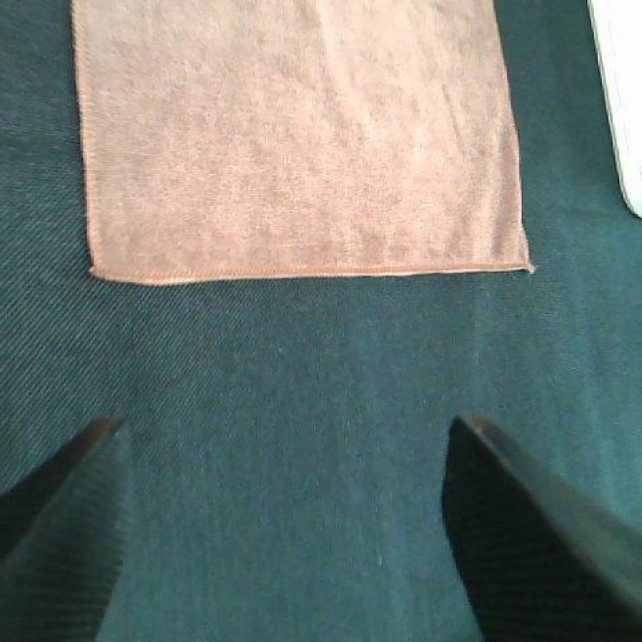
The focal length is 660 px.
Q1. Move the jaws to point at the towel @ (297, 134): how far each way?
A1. 0.9 centimeters right, then 2.6 centimeters up.

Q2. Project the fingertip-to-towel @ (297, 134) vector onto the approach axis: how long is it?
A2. About 25.7 centimeters.

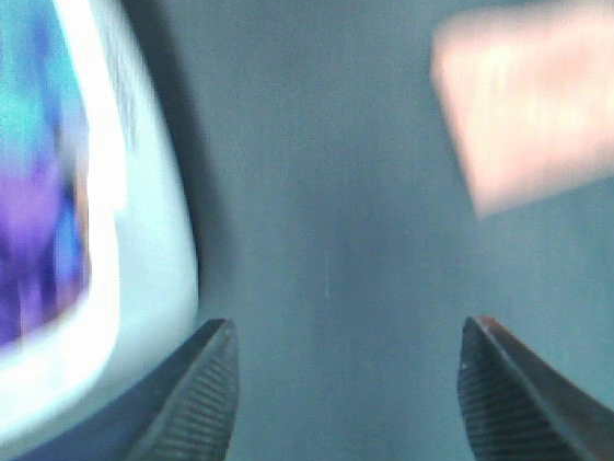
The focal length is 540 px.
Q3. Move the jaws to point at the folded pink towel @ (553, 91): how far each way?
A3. 17.8 centimeters right, then 0.7 centimeters up.

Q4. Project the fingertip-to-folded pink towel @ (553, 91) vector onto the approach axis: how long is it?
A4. About 36.1 centimeters.

